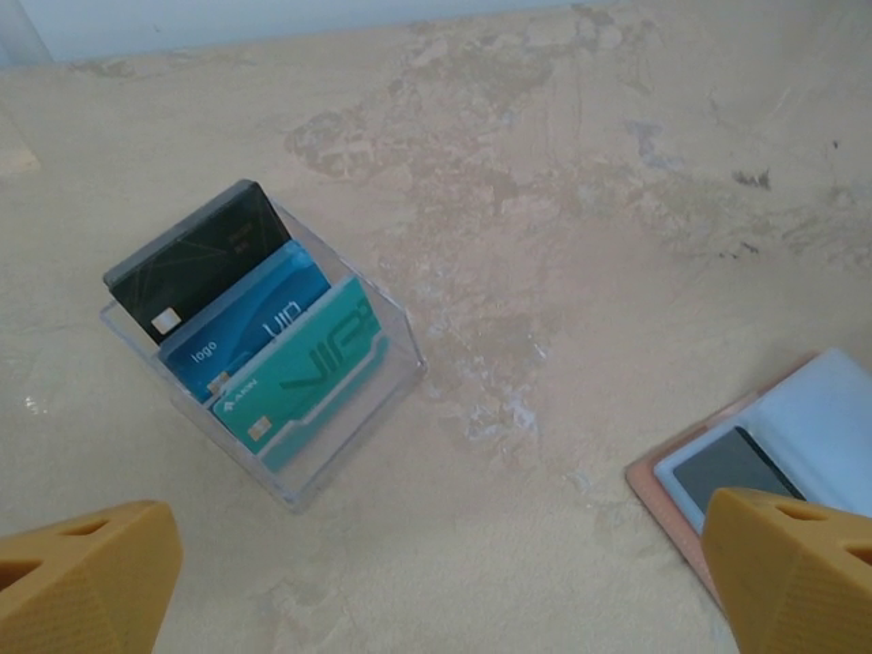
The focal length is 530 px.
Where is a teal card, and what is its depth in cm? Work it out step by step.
Pixel: (294, 378)
Opposite edges: (236, 436), (374, 312)
Size in the image = sqrt((374 - 236)^2 + (436 - 312)^2) = 186 px
True size: about 9.3 cm
Depth = focal length * true size / size in the image = 530 * 9.3 / 186 = 26.5 cm
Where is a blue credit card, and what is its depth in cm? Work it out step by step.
Pixel: (262, 305)
Opposite edges: (178, 378), (313, 262)
Size in the image = sqrt((313 - 178)^2 + (378 - 262)^2) = 178 px
True size: about 8.6 cm
Depth = focal length * true size / size in the image = 530 * 8.6 / 178 = 25.6 cm
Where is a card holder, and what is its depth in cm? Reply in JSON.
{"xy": [329, 378], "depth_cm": 27.4}
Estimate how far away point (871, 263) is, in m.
0.37
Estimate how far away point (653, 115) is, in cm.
44.7
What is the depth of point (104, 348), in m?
0.30
